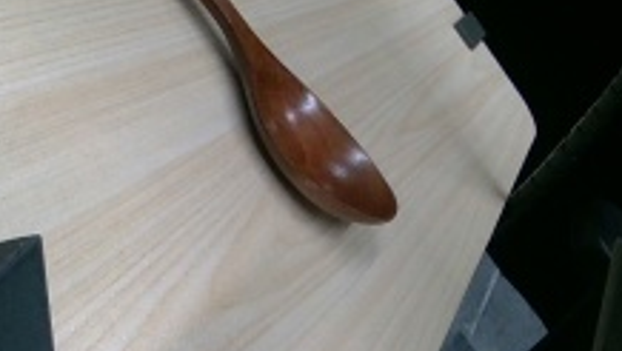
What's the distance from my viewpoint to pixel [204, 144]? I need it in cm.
18
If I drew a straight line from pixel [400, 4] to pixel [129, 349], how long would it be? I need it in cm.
29
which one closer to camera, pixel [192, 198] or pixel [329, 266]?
pixel [192, 198]
